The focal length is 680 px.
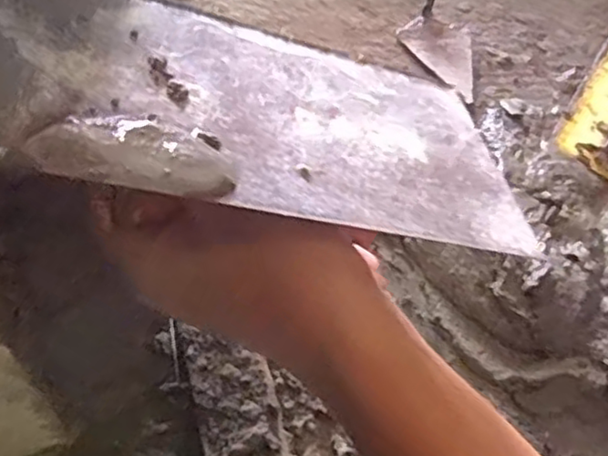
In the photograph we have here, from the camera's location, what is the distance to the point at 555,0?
3.437 feet

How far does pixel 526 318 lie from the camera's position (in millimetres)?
705

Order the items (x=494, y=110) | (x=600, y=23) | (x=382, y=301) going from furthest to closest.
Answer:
(x=600, y=23) > (x=494, y=110) > (x=382, y=301)

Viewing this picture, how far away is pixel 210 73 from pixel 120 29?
0.105ft

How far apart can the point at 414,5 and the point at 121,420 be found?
0.709m

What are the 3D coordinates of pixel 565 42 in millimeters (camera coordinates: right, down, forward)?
(384, -274, 1002)

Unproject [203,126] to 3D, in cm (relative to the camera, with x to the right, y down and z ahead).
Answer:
(-3.1, -3.1, 20.6)

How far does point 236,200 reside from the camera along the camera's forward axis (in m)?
0.195

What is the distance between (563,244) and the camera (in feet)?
2.432

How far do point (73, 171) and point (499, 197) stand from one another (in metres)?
0.173

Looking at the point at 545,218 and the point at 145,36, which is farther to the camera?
the point at 545,218

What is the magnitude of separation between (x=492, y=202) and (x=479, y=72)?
0.719 meters

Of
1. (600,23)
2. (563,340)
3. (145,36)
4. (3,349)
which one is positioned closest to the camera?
(145,36)

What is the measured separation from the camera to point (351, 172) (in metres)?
0.233

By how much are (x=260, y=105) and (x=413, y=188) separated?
0.063m

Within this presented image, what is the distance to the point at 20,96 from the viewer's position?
0.169 meters

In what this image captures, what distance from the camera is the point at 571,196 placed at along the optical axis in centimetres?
78.2

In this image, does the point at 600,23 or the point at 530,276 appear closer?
the point at 530,276

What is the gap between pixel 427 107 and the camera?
291 mm

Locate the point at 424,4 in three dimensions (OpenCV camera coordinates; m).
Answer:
(0.174, -0.326, 0.978)

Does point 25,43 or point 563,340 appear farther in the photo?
point 563,340

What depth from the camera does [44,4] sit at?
201 mm

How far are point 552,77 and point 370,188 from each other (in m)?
0.817
